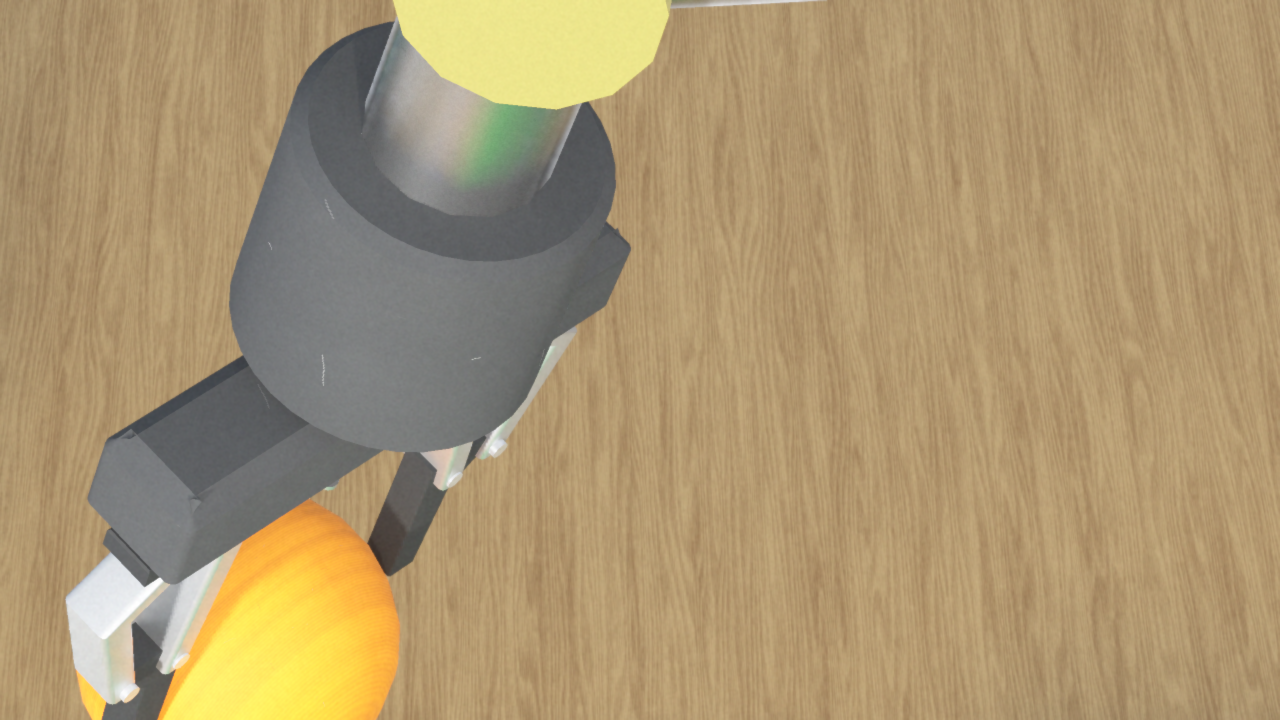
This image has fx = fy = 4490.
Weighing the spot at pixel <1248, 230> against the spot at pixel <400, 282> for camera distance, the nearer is the spot at pixel <400, 282>.
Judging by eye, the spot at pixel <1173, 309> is 2.86 m from the camera.
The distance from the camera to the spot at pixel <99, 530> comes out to 2.69 m.
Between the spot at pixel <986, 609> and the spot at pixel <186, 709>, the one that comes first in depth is the spot at pixel <186, 709>.
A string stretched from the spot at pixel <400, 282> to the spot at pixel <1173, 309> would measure 2.00 m.
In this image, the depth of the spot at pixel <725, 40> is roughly 3.04 m.
